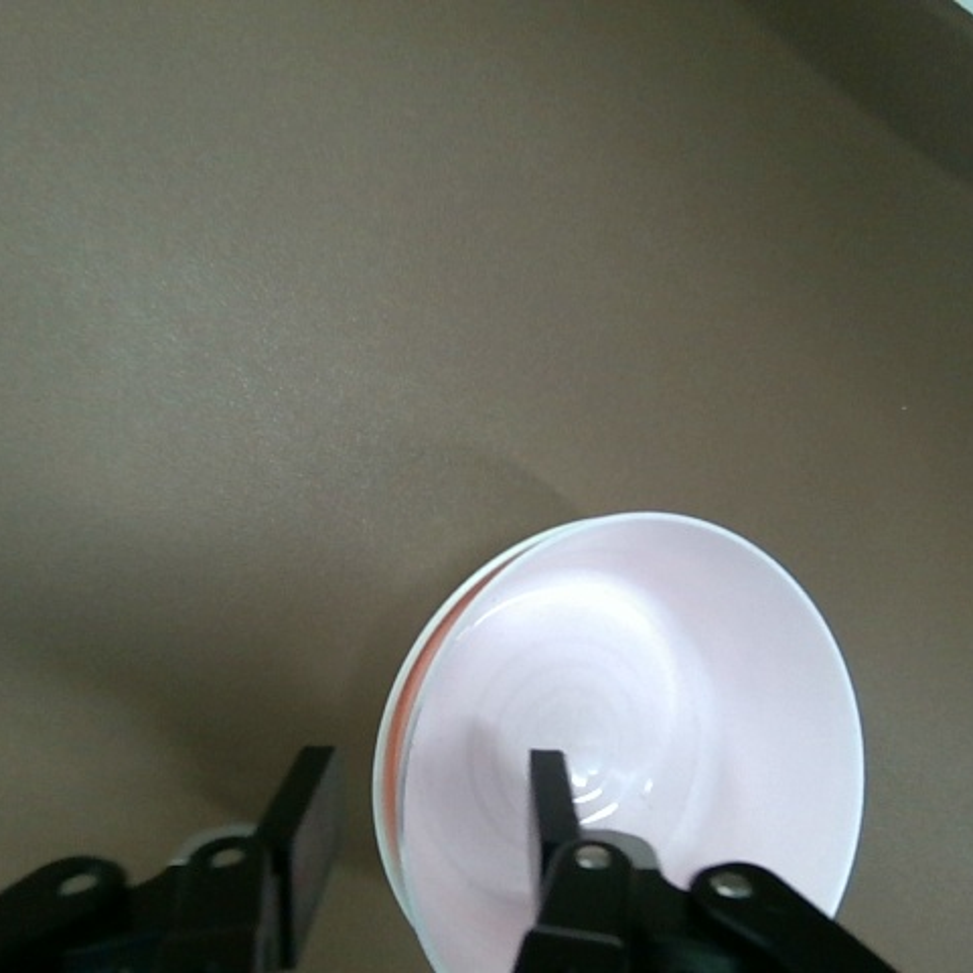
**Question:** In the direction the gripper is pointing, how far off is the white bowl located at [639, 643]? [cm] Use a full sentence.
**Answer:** The approach depth from the fingertips to the white bowl located at [639, 643] is about 5.6 cm.

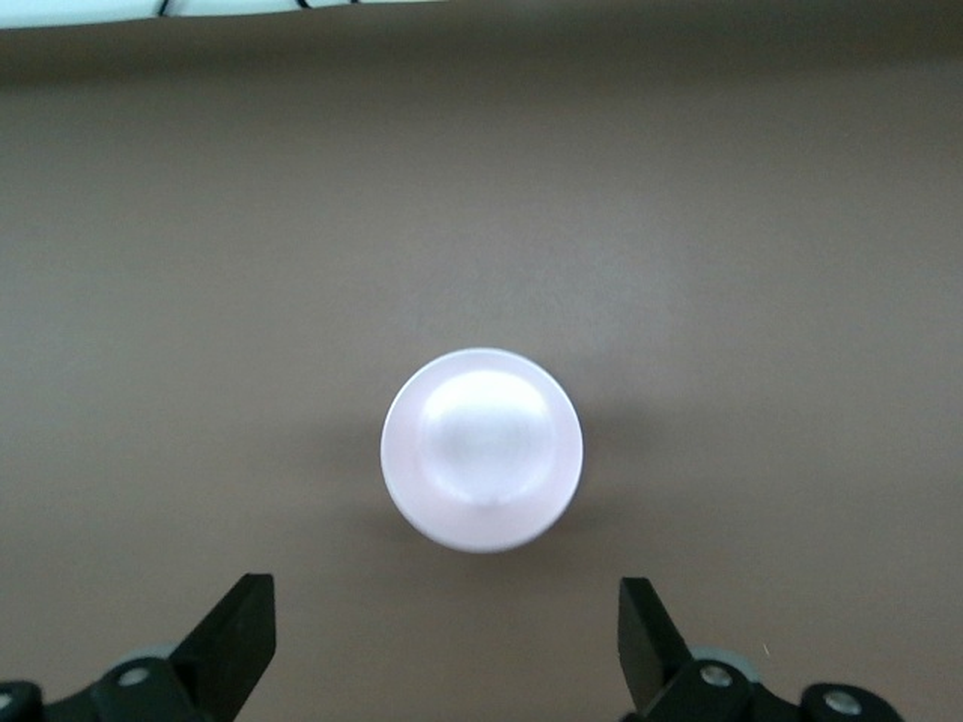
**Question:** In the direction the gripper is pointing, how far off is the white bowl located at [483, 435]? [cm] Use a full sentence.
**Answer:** The approach depth from the fingertips to the white bowl located at [483, 435] is about 22.3 cm.

